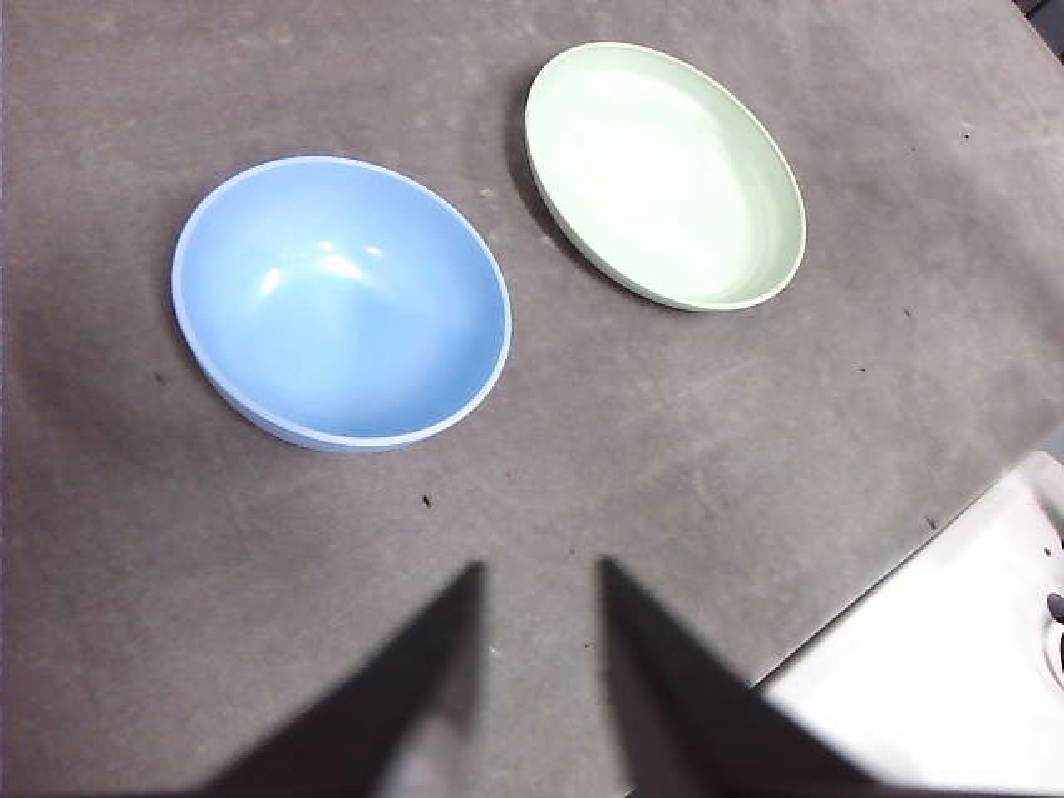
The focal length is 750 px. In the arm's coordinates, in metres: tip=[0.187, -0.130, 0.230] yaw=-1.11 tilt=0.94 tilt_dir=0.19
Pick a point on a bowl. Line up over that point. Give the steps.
Bowl: at (341, 303)
Where the gripper would land: (357, 735)
Offset right in the picture ≈ -0.035 m
Offset up in the picture ≈ 0.182 m
Picture right, in the arm's axes = (cos(yaw), sin(yaw)) = (cos(-1.11), sin(-1.11)) = (0.445, -0.896)
Picture up, in the arm's axes = (-sin(yaw), cos(yaw)) = (0.896, 0.445)
Move = offset right * picture right + offset up * picture up = -0.035 * (0.445, -0.896) + 0.182 * (0.896, 0.445) = (0.147, 0.112) m
Target = tip + move = (0.187, -0.130) + (0.147, 0.112) = (0.334, -0.018) m
Distance to move = sqrt(0.147^2 + 0.112^2) = 0.185 m
Lined up already (within 0.02 m)? 0.185 >= 0.02, so no
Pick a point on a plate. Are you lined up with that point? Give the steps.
Plate: at (664, 175)
Where the gripper would land: (357, 735)
Offset right in the picture ≈ 0.152 m
Offset up in the picture ≈ 0.341 m
Picture right, in the arm's axes = (cos(yaw), sin(yaw)) = (cos(-1.11), sin(-1.11)) = (0.445, -0.896)
Picture up, in the arm's axes = (-sin(yaw), cos(yaw)) = (0.896, 0.445)
Move = offset right * picture right + offset up * picture up = 0.152 * (0.445, -0.896) + 0.341 * (0.896, 0.445) = (0.373, 0.016) m
Target = tip + move = (0.187, -0.130) + (0.373, 0.016) = (0.560, -0.114) m
Distance to move = sqrt(0.373^2 + 0.016^2) = 0.373 m
Lined up (within 0.02 m)? 0.373 >= 0.02, so no
